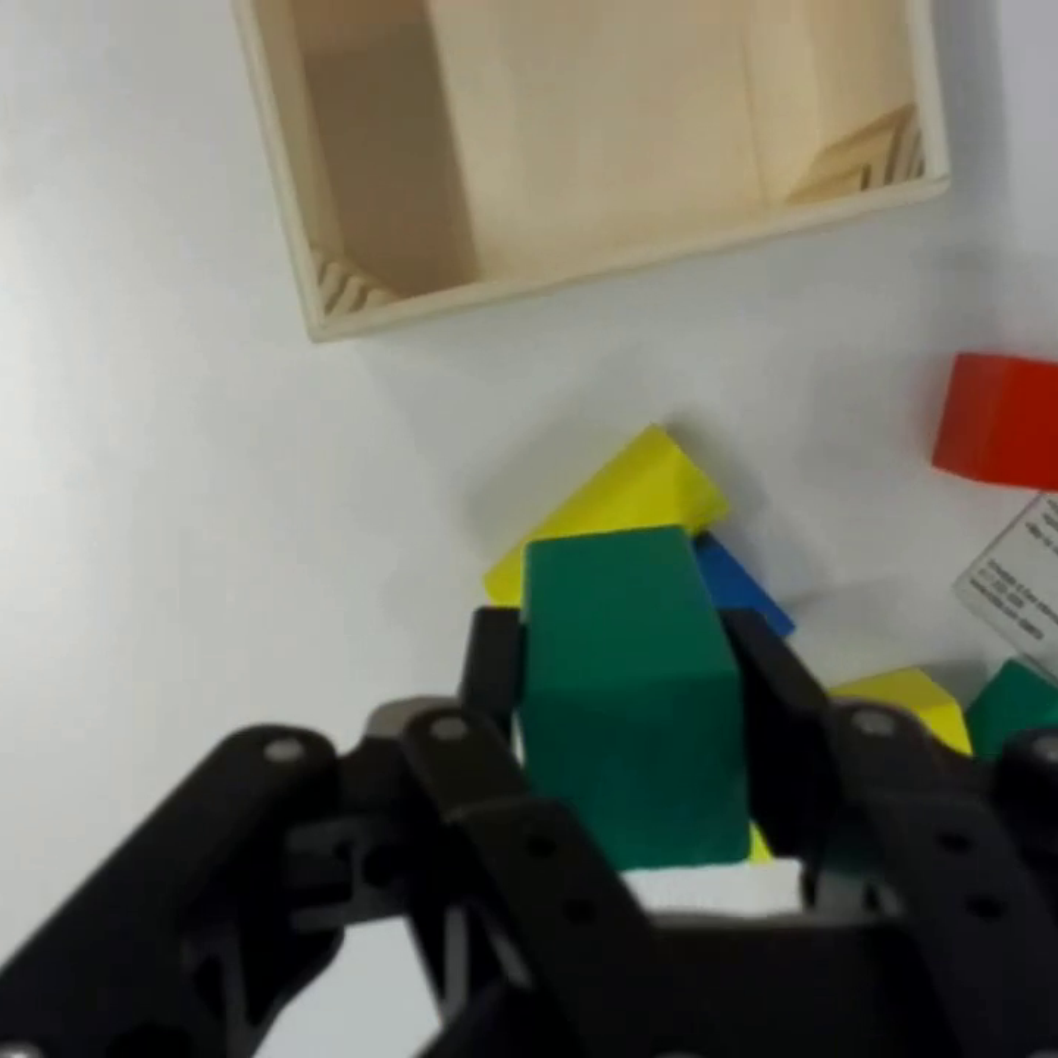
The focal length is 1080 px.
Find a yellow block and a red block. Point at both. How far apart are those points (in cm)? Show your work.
Yellow block: pixel (612, 507), depth ≈ 26.5 cm
Red block: pixel (1054, 425), depth ≈ 25.0 cm
Offset in the image plane ≈ 10.2 cm
Depth offset = 26.5 - 25.0 = 1.5 cm
Distance = √(offset in the image plane² + depth offset²) = √(10.2² + 1.5²) = 10.3 cm
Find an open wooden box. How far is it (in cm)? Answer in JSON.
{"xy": [648, 249], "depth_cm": 21.8}
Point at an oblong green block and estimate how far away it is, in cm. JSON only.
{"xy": [634, 736], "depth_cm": 14.6}
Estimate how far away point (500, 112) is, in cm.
26.9
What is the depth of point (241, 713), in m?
0.310
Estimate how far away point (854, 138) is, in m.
0.240
